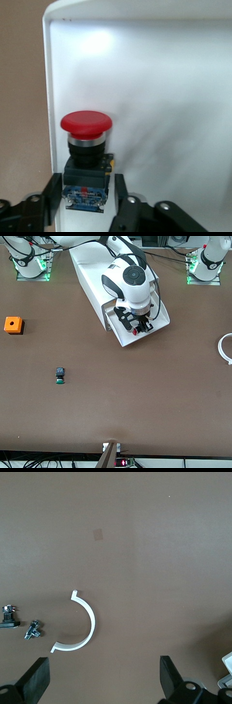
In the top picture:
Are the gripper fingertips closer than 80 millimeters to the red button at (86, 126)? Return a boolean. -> True
